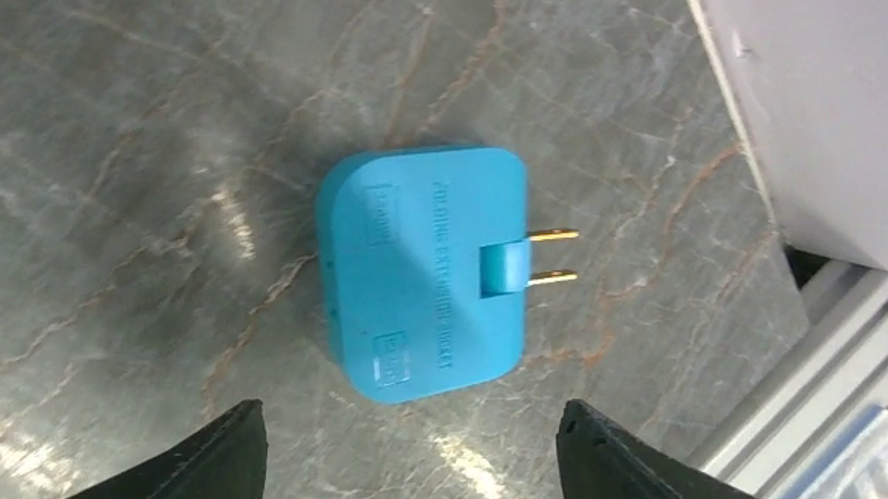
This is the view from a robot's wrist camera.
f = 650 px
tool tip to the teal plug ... 3.8 cm
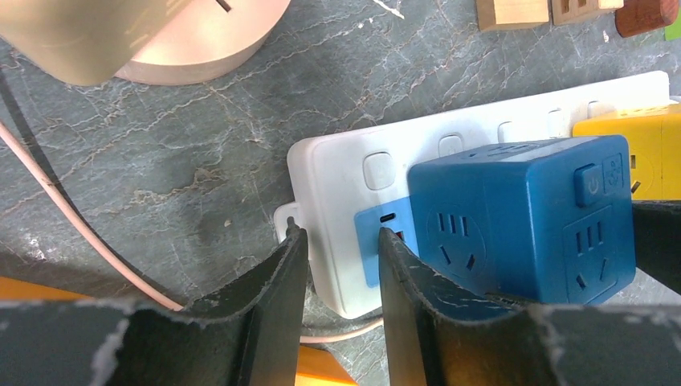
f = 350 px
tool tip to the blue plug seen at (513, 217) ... 6.9 cm
